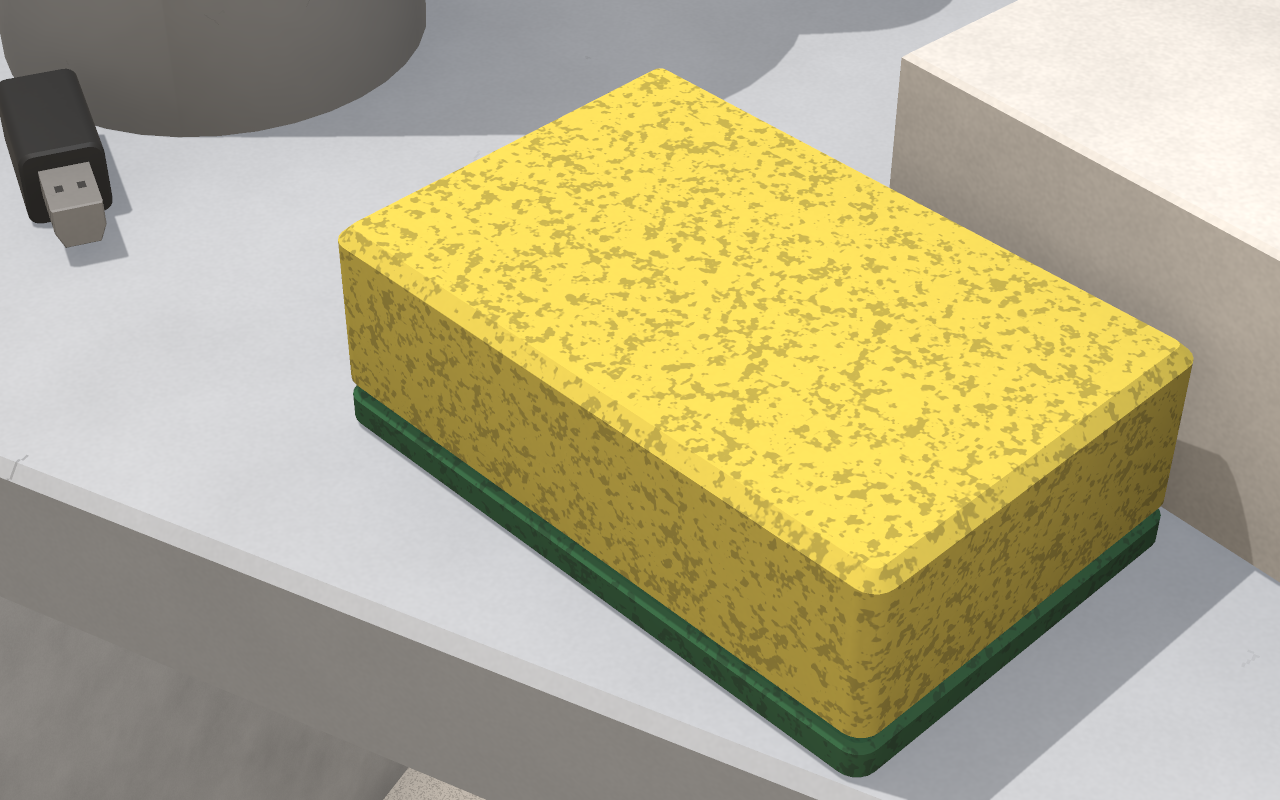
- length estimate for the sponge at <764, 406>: 10.2 cm.
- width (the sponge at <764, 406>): 6.9 cm.
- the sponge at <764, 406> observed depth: 26.8 cm.
